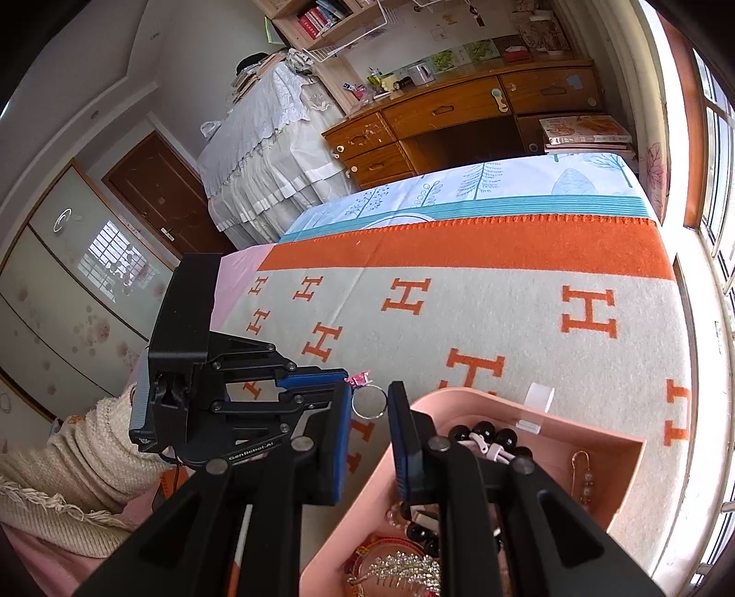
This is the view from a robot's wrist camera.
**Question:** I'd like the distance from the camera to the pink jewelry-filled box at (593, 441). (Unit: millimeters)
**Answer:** Roughly 96 millimeters.

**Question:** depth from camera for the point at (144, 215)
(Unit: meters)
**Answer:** Approximately 2.294 meters.

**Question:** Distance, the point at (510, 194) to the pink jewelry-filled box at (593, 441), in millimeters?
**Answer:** Estimated: 291 millimeters.

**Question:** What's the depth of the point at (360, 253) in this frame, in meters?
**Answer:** Approximately 0.375 meters.

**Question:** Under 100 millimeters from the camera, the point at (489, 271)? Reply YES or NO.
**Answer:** NO.

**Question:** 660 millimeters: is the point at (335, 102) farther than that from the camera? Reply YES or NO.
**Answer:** YES.

